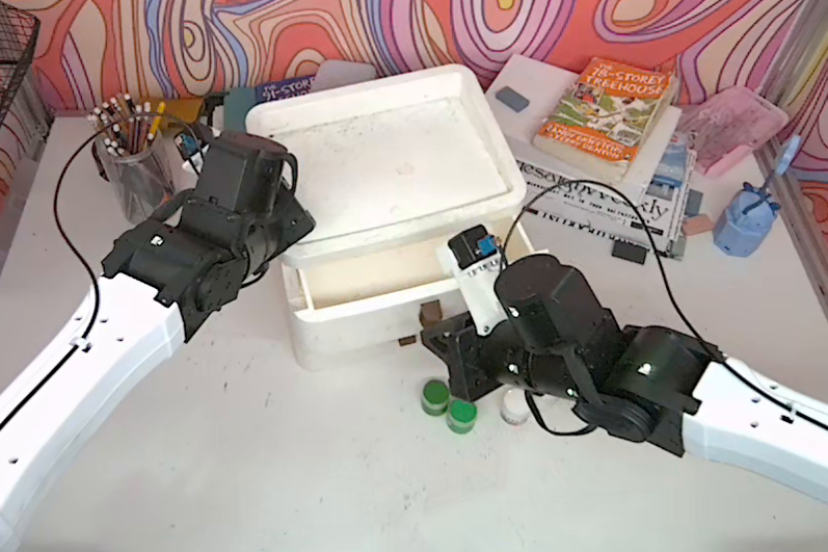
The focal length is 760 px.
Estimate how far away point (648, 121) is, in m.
1.035
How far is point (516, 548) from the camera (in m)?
0.819
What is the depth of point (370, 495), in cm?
85.9
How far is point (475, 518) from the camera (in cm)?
84.2
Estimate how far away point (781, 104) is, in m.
1.225
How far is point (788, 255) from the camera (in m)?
1.061
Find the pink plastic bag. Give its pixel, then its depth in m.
(720, 128), 1.193 m
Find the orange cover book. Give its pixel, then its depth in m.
(605, 116), 1.050 m
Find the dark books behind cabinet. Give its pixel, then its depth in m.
(295, 84), 1.194 m
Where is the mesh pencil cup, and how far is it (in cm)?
(126, 128), 99.7 cm
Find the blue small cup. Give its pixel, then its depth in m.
(744, 215), 1.002 m
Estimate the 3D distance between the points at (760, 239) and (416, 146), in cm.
52.2
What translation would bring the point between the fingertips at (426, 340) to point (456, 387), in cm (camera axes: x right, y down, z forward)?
1.9, 2.1, -9.9
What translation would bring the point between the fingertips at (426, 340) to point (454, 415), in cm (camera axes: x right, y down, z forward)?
4.0, 10.8, 10.5
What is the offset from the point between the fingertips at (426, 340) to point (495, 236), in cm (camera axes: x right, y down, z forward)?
5.3, -11.3, -10.2
